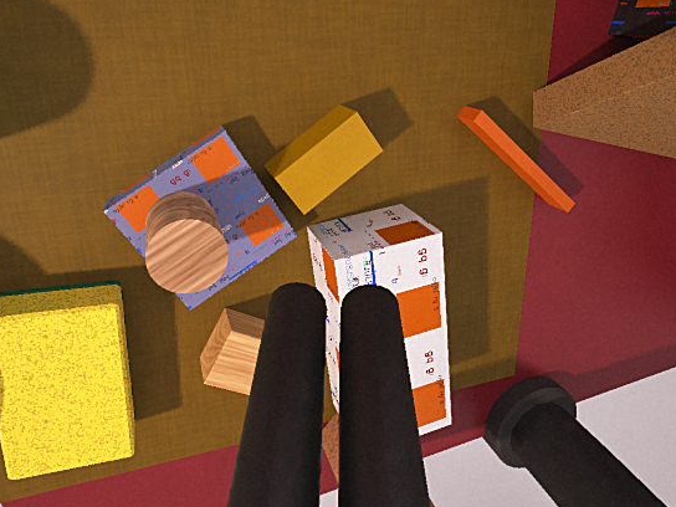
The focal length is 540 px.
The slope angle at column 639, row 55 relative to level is 90 degrees.
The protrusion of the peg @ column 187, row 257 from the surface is 2 in.
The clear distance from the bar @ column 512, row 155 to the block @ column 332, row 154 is 3 in.
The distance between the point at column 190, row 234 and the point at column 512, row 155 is 9 in.
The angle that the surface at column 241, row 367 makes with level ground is 0 degrees.
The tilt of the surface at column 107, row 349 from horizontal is 0 degrees.
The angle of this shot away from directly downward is 30 degrees.
